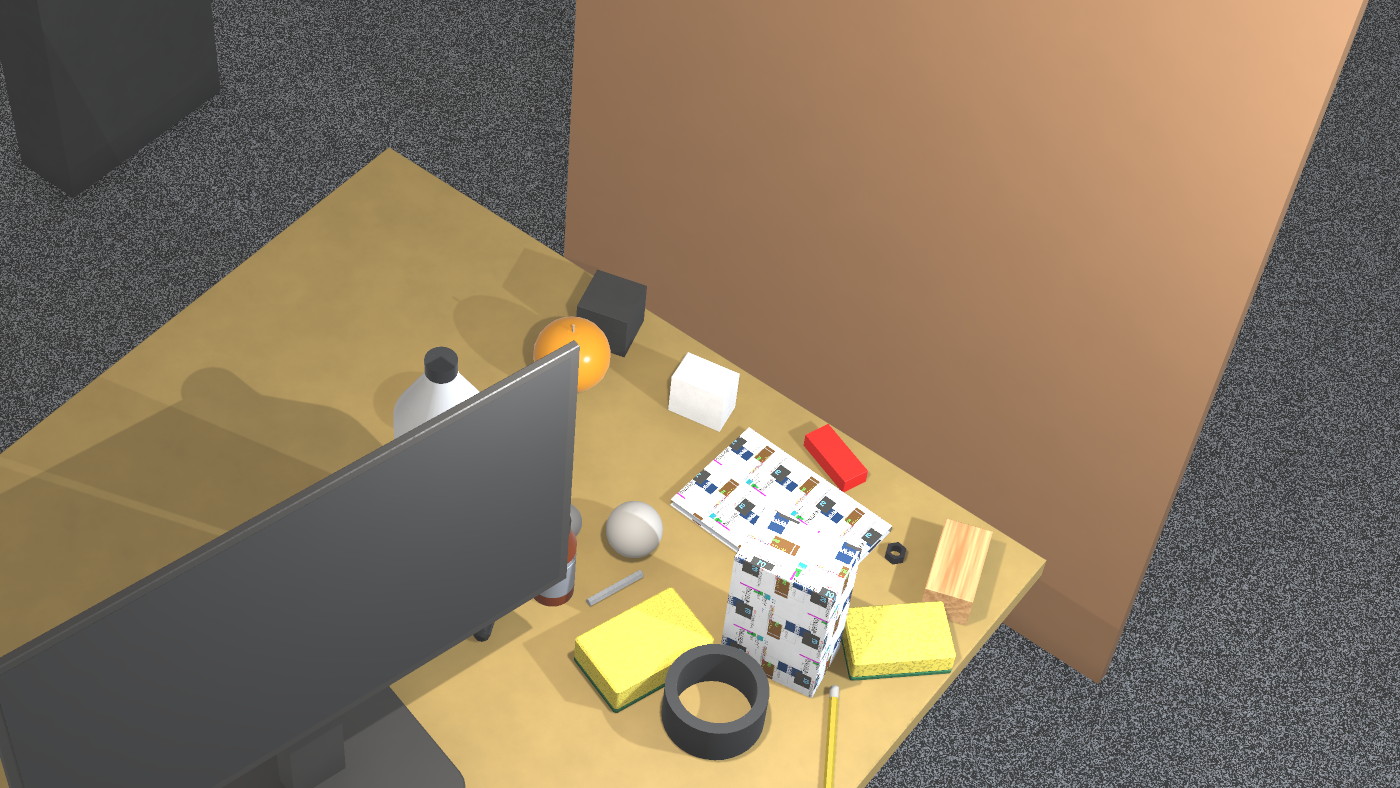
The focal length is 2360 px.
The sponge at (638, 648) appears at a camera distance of 2.24 m.
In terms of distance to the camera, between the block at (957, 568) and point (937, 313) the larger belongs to point (937, 313).
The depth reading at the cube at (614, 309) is 2.48 m.
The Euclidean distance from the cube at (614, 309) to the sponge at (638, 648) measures 0.41 m.
